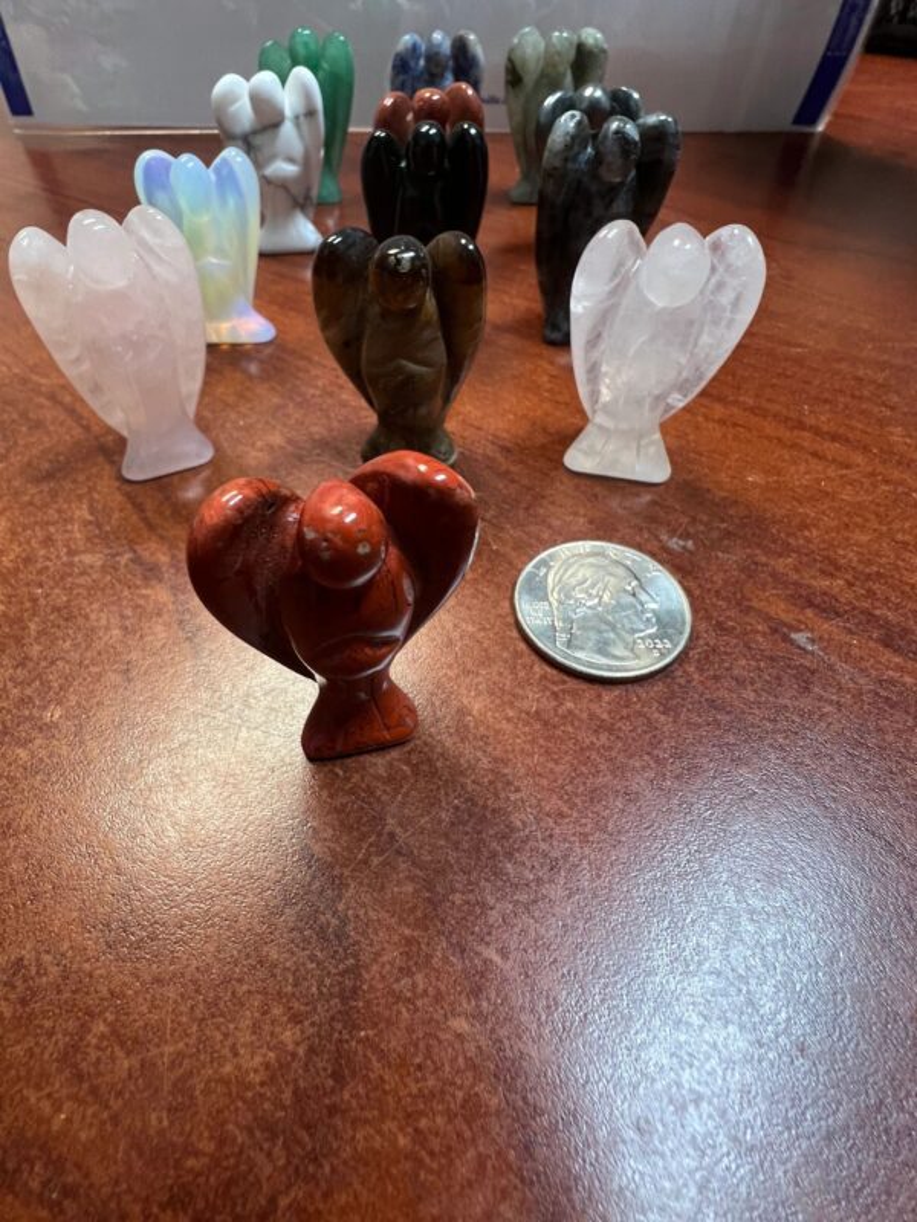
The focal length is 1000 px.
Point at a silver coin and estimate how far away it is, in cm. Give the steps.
Pixel: (602, 610)
Edge pixels: (517, 585), (690, 634)
Span in the image = sqrt((690 - 517)**2 + (634 - 585)**2) = 180 px
Physical span ~ 2.6 cm
Distance from the camera = focal length * physical span / span in the image = 1000 * 2.6 / 180 = 14.4 cm
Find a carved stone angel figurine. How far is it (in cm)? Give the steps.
Pixel: (338, 582)
Edge pixels: (307, 756), (362, 466)
Span in the image = sqrt((362 - 307)**2 + (756 - 466)**2) = 295 px
Physical span ~ 3.1 cm
Distance from the camera = focal length * physical span / span in the image = 1000 * 3.1 / 295 = 10.5 cm
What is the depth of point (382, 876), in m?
0.117
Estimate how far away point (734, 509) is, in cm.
16.7
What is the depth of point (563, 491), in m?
0.168
